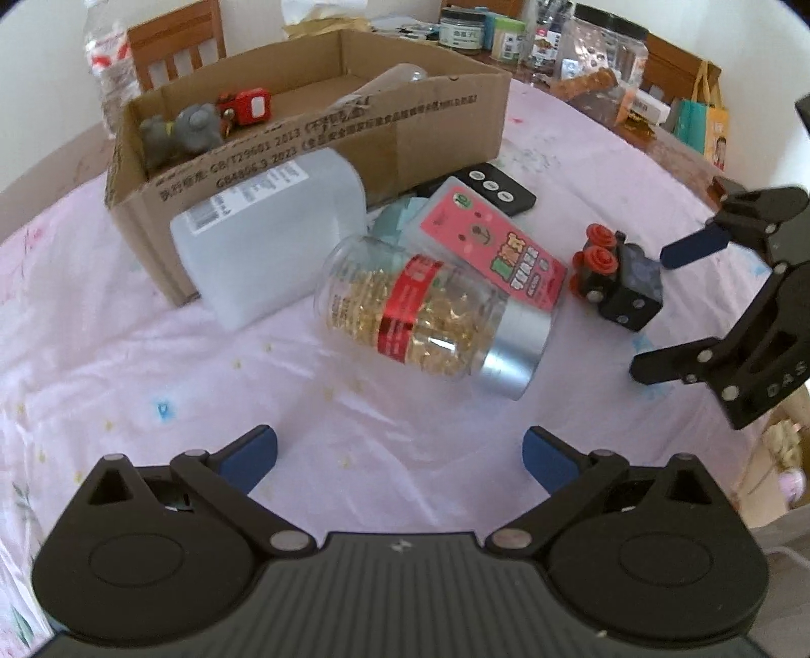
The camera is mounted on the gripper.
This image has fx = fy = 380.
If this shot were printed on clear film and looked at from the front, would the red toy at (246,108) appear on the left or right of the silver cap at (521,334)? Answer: left
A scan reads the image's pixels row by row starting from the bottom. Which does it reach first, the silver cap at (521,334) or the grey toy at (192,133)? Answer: the silver cap
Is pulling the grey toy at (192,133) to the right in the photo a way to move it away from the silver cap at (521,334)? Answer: no
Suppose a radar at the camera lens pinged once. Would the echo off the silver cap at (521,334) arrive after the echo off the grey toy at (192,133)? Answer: no
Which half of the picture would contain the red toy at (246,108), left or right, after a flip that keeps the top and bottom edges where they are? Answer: right
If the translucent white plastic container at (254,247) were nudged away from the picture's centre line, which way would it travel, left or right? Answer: left
